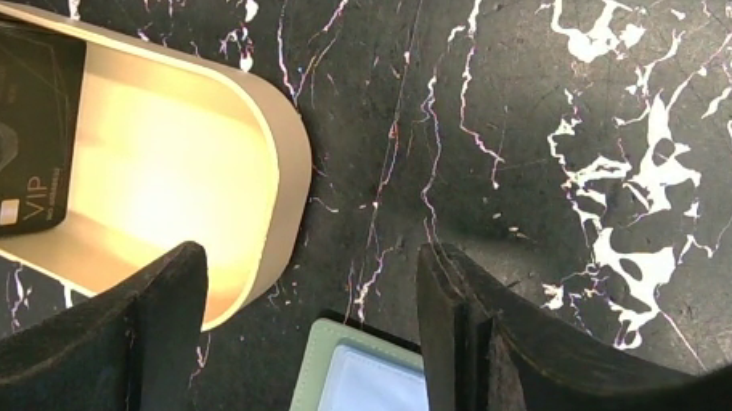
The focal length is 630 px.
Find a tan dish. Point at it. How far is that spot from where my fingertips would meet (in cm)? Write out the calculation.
Where the fingertips would meet: pixel (310, 254), depth ≈ 14.9 cm
Tan dish: pixel (191, 151), depth ≈ 27.2 cm
Forward = object depth − fingertip depth = 27.2 − 14.9 = 12.3 cm
Right of the fingertips ≈ -5.8 cm
Down from the fingertips ≈ -3.0 cm
Distance = √(forward² + right² + down²) = √(12.3² + (-5.8)² + (-3.0)²) = 13.9 cm
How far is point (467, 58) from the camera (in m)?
0.234
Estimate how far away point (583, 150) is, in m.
0.225
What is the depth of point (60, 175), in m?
0.290
